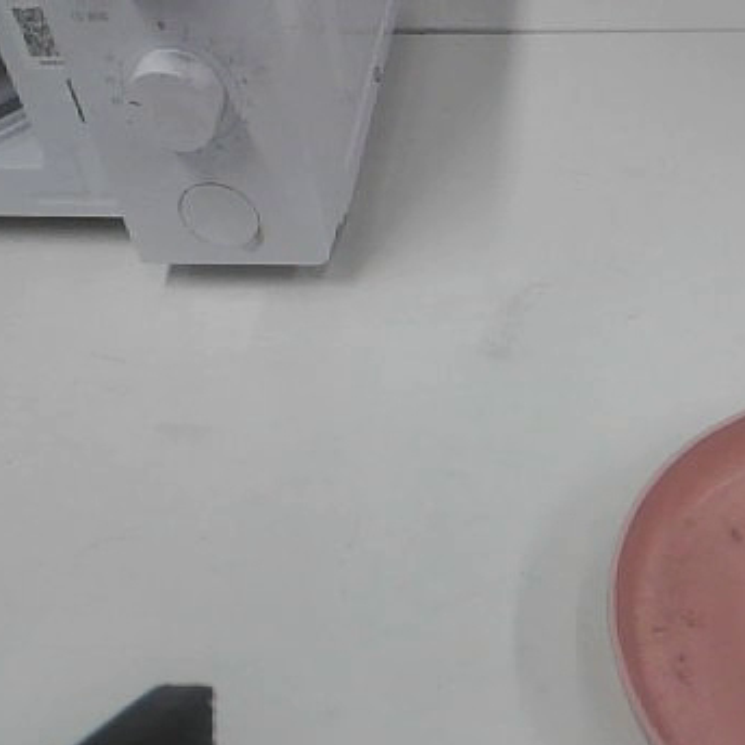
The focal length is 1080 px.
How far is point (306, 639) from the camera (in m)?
0.404
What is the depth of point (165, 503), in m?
0.448
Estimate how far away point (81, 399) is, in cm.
48.9
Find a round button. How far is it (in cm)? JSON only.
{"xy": [217, 215], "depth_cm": 49.7}
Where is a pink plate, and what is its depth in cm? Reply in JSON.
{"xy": [743, 536], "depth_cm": 41.8}
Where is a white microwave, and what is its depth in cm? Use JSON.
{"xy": [204, 120], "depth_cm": 44.2}
